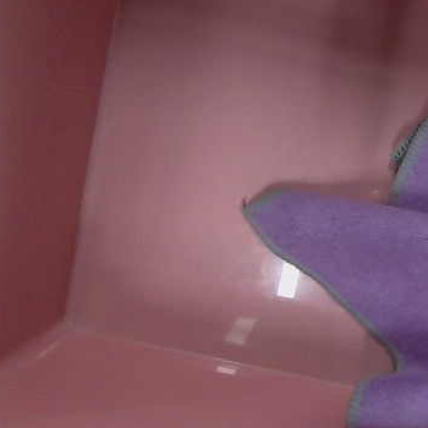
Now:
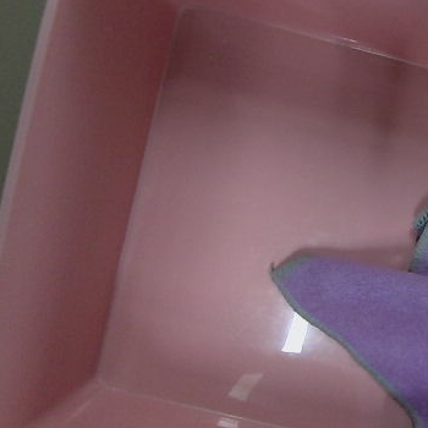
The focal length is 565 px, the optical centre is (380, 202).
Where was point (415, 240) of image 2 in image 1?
[393, 172]
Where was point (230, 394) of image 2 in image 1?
[208, 335]
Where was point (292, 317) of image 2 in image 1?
[267, 254]
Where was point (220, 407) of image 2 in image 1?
[198, 349]
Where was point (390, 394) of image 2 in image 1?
[370, 332]
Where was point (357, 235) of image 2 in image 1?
[333, 168]
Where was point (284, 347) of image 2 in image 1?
[261, 287]
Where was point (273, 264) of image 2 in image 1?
[244, 200]
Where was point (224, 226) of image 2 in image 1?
[192, 161]
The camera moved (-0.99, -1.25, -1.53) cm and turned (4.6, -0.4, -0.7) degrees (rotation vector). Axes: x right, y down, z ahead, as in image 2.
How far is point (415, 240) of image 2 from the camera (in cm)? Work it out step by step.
Same point in image 1: (393, 172)
Lens distortion: small
Corrected for the turn = (393, 172) rotated by (-4.6, 0.4, 0.7) degrees = (397, 218)
Disparity in y = 218 - 240 = -22 px
Pixels from centre = 218 - 202 = 16 px
Depth = (focal length · move down - pixels from centre · move ahead) / disparity = (565 · (-1.25) - 16 · (-1.53)) / (-22) = (-706.25 - (-24.48)) / (-22) = -681.77 / (-22) = 31.0 cm
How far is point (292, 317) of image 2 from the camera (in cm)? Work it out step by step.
Same point in image 1: (267, 254)
Lens distortion: small
Corrected for the turn = (267, 254) rotated by (-4.6, 0.4, 0.7) degrees = (269, 299)
Disparity in x = 269 - 292 = -23 px
Pixels from centre = 269 - 380 = -111 px
Depth = (focal length · move right - pixels from centre · move ahead) / disparity = (565 · (-0.99) - (-111) · (-1.53)) / (-23) = (-559.35 - 169.83) / (-23) = -729.18 / (-23) = 31.7 cm
